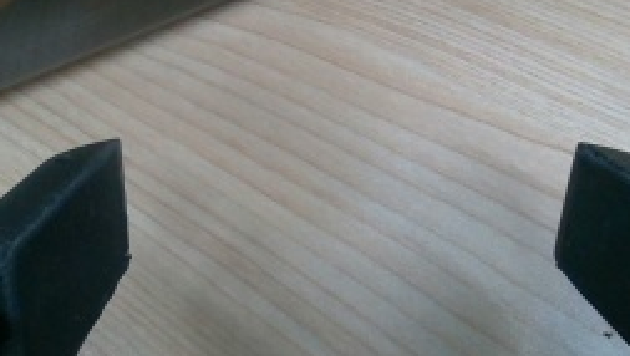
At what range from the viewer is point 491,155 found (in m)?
0.135

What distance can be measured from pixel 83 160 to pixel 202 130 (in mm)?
60

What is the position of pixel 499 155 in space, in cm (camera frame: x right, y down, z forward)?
(4.5, -0.6, 13.5)

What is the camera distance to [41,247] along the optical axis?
6.5 cm

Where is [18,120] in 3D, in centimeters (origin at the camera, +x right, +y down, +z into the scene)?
(-8.0, -1.5, 14.0)

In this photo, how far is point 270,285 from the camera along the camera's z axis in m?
0.119

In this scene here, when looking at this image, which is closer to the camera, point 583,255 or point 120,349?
point 583,255

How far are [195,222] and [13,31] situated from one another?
6.7 cm

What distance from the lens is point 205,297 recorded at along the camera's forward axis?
118 mm

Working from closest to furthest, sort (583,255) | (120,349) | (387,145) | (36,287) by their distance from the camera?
1. (36,287)
2. (583,255)
3. (120,349)
4. (387,145)

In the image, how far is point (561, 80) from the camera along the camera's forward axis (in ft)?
0.476

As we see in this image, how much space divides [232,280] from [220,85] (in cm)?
5.4

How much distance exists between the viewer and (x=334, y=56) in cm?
15.0

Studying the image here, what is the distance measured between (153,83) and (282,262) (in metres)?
0.063

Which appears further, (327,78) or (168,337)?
(327,78)

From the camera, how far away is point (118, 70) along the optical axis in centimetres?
14.8

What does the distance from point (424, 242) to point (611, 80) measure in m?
0.070

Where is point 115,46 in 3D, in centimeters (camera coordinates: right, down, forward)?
(-5.8, -3.8, 15.2)

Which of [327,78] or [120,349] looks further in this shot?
[327,78]

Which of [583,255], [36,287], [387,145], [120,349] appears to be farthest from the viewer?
[387,145]

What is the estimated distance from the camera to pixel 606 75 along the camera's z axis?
14.6cm

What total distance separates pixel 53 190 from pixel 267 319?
2.31 inches

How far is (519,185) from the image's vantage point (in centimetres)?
13.1
